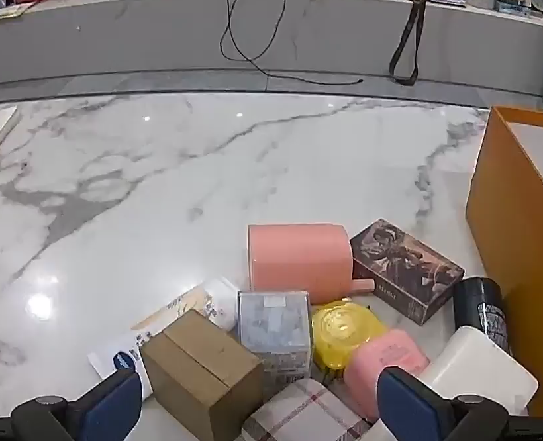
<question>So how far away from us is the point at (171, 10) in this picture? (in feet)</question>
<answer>5.4 feet, roughly.</answer>
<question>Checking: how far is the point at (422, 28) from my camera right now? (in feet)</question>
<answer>Around 5.4 feet.</answer>
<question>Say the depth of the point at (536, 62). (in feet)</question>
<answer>5.4 feet.</answer>
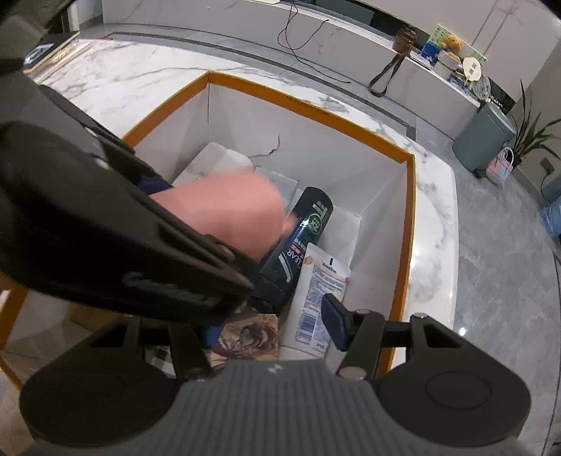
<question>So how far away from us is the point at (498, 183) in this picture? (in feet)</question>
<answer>3.9 feet, roughly.</answer>
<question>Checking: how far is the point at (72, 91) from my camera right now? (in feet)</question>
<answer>Around 1.1 feet.</answer>
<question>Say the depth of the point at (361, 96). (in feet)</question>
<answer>4.1 feet.</answer>
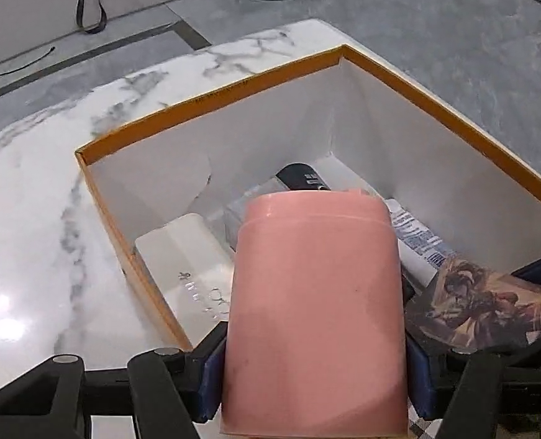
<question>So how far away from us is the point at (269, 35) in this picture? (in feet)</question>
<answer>1.9 feet, roughly.</answer>
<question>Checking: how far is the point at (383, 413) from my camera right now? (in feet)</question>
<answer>Around 0.3 feet.</answer>
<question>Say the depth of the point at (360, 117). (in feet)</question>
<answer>1.2 feet.</answer>
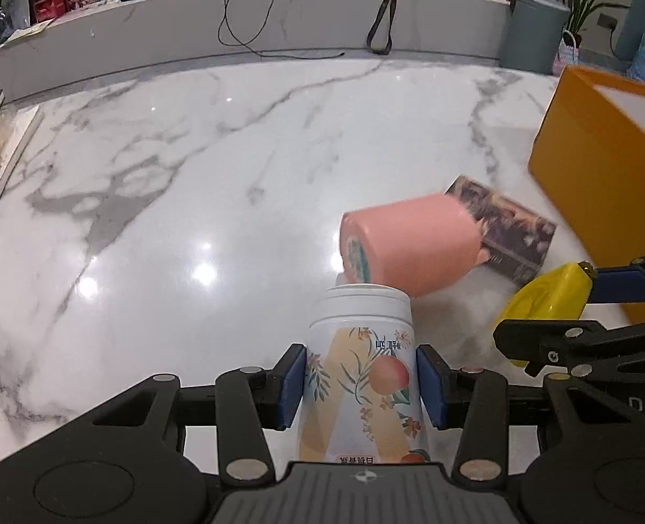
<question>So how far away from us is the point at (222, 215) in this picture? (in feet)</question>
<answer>1.0 feet, roughly.</answer>
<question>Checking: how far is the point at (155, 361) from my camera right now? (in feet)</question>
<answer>Around 0.7 feet.</answer>
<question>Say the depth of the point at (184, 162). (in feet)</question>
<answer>1.1 feet.</answer>
